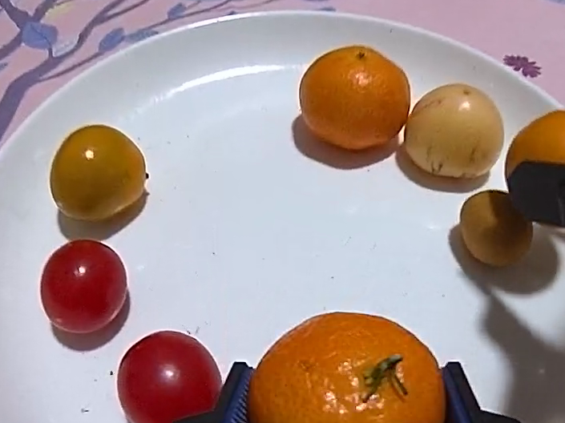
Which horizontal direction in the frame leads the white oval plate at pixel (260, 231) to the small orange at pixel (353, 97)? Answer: right
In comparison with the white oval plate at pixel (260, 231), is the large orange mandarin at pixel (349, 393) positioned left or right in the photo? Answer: right
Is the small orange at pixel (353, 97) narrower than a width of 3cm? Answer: nope
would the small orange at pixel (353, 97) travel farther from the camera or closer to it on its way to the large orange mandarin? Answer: closer
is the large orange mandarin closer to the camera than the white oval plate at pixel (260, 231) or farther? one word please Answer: closer
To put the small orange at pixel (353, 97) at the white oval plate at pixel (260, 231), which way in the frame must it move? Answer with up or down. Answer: down
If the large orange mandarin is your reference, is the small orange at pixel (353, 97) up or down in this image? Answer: up
